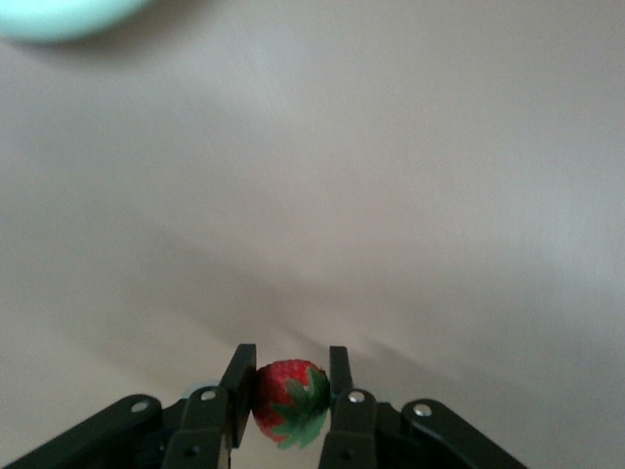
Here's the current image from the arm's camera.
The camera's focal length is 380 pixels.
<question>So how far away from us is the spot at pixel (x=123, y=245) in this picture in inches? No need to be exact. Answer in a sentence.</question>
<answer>Its depth is about 8 in.</answer>
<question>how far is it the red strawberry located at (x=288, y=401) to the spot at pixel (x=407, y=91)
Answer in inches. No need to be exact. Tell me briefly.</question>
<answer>Estimated: 6 in.</answer>
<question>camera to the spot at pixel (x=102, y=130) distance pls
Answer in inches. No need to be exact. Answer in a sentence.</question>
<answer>It's about 8 in away.</answer>
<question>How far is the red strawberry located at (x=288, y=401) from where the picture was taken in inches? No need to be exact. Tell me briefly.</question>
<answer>Depth: 5 in.</answer>
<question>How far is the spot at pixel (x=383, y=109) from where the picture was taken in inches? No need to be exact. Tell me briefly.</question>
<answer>Depth: 7 in.</answer>
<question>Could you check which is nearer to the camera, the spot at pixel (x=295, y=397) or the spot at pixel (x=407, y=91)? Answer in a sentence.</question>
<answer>That's the spot at pixel (x=295, y=397).</answer>
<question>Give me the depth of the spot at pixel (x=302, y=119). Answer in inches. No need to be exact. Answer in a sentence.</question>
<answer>The depth is 7 in.</answer>
